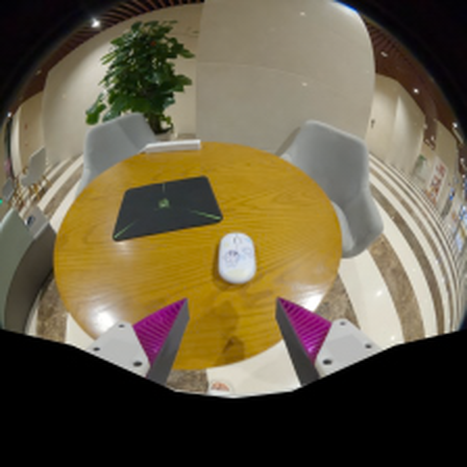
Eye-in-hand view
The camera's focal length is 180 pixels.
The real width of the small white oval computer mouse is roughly 0.057 m.
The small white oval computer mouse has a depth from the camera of 0.282 m.
